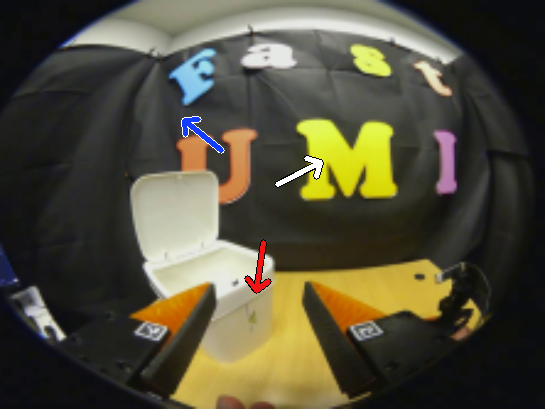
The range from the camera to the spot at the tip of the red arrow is 271 millimetres.
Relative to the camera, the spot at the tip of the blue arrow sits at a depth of 615 millimetres.
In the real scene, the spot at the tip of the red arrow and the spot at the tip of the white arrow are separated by 467 millimetres, point to point.
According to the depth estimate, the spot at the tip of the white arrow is 570 millimetres from the camera.
